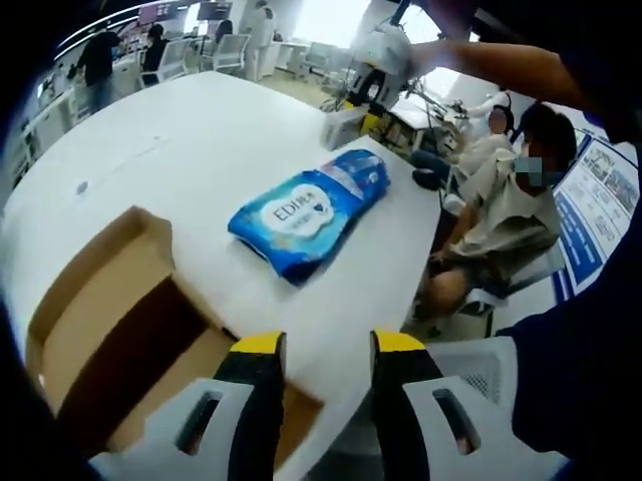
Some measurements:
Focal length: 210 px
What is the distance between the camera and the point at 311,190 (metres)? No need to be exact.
0.3 meters.
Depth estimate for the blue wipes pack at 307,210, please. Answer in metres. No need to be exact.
0.3 meters.
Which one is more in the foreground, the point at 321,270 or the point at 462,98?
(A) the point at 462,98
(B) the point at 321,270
B
